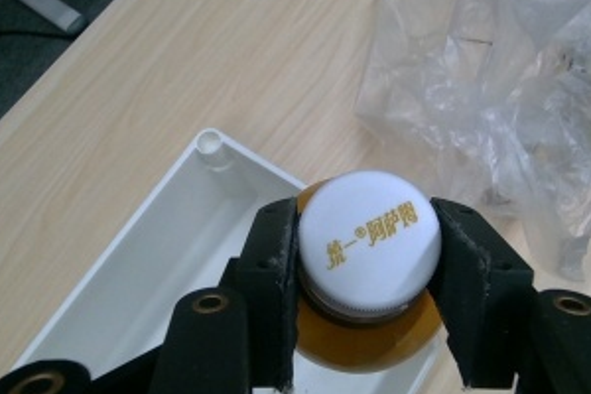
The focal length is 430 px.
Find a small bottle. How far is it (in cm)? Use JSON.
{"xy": [357, 284], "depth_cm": 8.5}
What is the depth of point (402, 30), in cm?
36.9
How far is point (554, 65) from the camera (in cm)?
35.7
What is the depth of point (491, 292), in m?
0.073
